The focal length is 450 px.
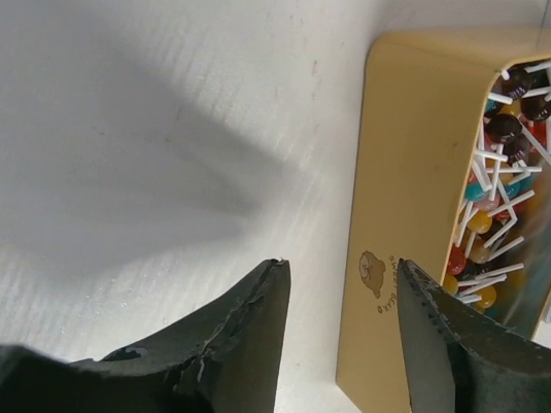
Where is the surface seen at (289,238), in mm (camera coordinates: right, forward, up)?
(6, 174, -12)

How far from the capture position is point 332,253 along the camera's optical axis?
0.627 ft

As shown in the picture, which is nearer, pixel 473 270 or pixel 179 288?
pixel 179 288

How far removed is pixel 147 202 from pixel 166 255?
20mm

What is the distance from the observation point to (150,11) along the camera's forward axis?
0.381 ft

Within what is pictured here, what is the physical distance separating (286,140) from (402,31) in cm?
5.6

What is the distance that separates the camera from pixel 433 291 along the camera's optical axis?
0.10m

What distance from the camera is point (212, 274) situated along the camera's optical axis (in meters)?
0.16

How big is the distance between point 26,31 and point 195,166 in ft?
0.17

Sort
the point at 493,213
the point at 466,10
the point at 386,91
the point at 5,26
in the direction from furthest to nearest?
the point at 493,213 → the point at 466,10 → the point at 386,91 → the point at 5,26

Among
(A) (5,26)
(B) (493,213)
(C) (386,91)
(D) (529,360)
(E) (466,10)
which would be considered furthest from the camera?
(B) (493,213)

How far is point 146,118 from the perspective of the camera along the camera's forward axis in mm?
127

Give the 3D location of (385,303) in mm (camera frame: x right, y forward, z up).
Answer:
(45, 179, -40)

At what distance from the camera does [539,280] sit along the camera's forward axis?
0.23 metres

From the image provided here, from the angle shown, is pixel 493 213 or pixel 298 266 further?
pixel 493 213

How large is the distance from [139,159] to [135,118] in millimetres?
12

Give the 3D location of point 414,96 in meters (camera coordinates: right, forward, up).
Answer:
(0.044, 0.136, 0.035)

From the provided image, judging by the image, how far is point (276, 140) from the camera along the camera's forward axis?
0.15 meters

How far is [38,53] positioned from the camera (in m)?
0.11

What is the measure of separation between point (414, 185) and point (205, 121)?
2.76 inches

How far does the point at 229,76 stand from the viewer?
0.438 feet

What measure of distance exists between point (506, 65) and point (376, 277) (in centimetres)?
9.7

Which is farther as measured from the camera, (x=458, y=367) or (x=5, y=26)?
(x=5, y=26)
